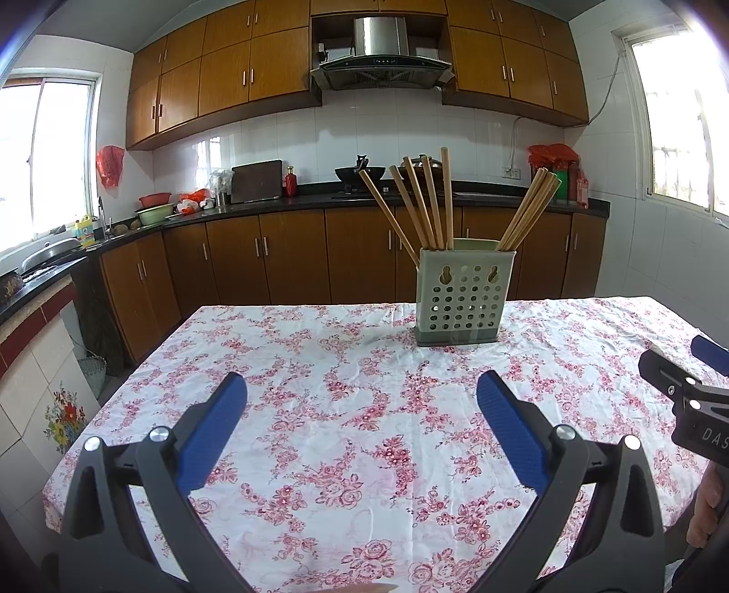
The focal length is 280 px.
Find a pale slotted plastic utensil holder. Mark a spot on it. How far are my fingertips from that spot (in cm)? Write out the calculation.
Where the fingertips would meet: at (362, 371), depth ≈ 13.1 cm
Pale slotted plastic utensil holder: at (464, 283), depth ≈ 35.1 cm
Forward = object depth - fingertip depth = 35.1 - 13.1 = 22.0 cm
Right of the fingertips ≈ 13.3 cm
Down from the fingertips ≈ -5.4 cm
Distance = sqrt(forward^2 + right^2 + down^2) = sqrt(22.0^2 + 13.3^2 + (-5.4)^2) = 26.3 cm
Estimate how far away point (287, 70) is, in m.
1.260
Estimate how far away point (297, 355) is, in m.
0.379
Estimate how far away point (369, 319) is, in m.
0.475
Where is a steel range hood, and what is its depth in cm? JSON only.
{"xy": [381, 62], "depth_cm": 119.1}
